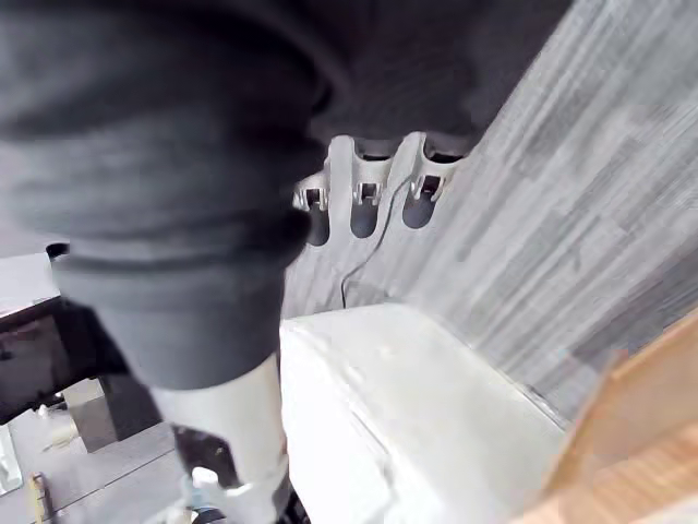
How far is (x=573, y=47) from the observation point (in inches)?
21.29

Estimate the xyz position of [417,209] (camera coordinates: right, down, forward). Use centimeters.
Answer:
(3.7, -3.3, 16.2)

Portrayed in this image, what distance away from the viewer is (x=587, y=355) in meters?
0.612

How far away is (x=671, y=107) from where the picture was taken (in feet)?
1.547

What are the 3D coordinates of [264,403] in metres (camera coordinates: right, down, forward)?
(-0.017, 0.028, 0.074)

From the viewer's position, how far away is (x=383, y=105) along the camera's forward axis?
62mm

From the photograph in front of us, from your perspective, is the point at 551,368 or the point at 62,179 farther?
the point at 551,368

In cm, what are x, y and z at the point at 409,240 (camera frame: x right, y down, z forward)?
(16.8, -8.8, 81.6)

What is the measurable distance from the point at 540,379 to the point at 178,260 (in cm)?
79.9

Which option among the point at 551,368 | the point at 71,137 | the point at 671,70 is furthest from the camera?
the point at 551,368

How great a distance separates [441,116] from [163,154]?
0.058 metres

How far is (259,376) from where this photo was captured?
0.227 ft

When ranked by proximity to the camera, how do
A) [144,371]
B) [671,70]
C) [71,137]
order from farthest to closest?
[671,70]
[144,371]
[71,137]

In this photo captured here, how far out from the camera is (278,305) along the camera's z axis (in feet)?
0.216

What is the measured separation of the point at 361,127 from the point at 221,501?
0.307ft

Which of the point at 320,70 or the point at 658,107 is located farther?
the point at 658,107

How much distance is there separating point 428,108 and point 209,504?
109 millimetres

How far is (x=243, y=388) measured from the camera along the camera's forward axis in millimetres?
68

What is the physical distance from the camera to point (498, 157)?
65.0 centimetres

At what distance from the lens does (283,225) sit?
5.6cm

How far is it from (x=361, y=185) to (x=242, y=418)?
0.118 metres

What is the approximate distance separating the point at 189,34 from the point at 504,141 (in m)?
0.729

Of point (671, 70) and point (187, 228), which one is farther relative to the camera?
point (671, 70)
